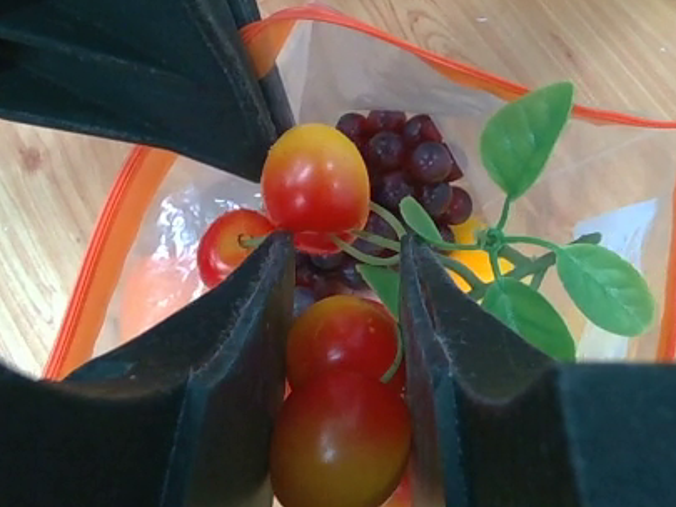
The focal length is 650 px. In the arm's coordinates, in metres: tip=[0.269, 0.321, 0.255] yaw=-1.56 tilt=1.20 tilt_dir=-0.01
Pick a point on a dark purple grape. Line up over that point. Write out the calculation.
Dark purple grape: pixel (431, 162)
Where the gripper would land: (335, 336)
Offset right in the image ≈ 0.038 m
Offset up in the image ≈ 0.062 m
Image right, in the arm's axes = (cos(yaw), sin(yaw)) = (cos(-1.56), sin(-1.56)) = (0.011, -1.000)
Image up, in the arm's axes = (-sin(yaw), cos(yaw)) = (1.000, 0.011)
Move = offset right * image right + offset up * image up = 0.038 * (0.011, -1.000) + 0.062 * (1.000, 0.011) = (0.062, -0.037) m
Target = tip + move = (0.269, 0.321) + (0.062, -0.037) = (0.331, 0.284) m
Distance to move = sqrt(0.062^2 + (-0.037)^2) = 0.072 m
Lined up to begin with (within 0.02 m)? 0.072 >= 0.02, so no
